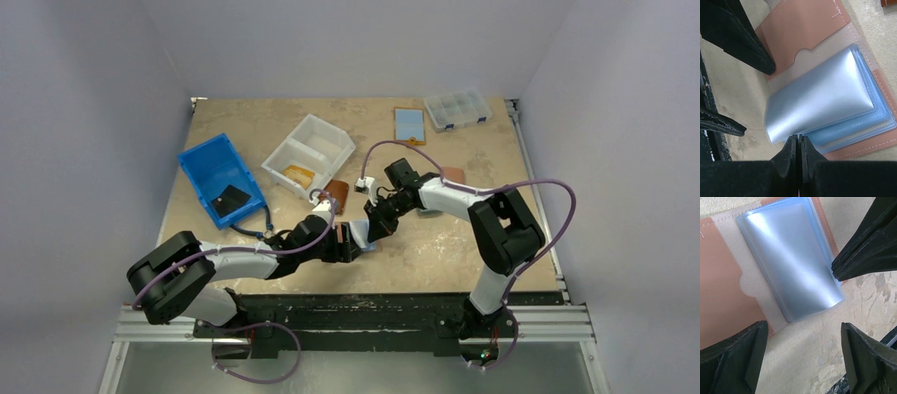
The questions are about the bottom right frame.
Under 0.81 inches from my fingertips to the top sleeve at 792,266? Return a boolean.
False
